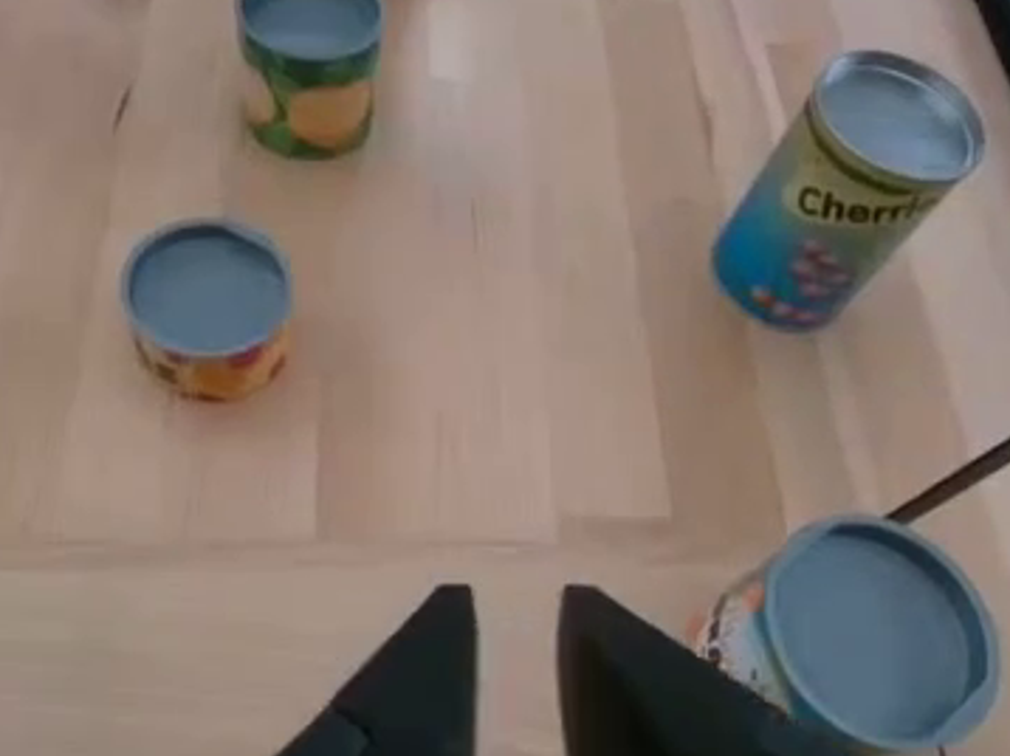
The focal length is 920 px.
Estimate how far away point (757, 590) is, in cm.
24.6
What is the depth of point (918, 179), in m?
0.332
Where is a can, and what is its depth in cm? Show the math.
Pixel: (881, 145)
Opposite edges: (784, 137), (898, 243)
Apparent size = √((898 − 784)² + (243 − 137)²) = 156 px
Actual size ≈ 6.1 cm
Distance from the camera = focal length × actual size ÷ apparent size = 920 × 6.1 ÷ 156 = 36.0 cm
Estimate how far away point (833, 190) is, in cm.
34.6
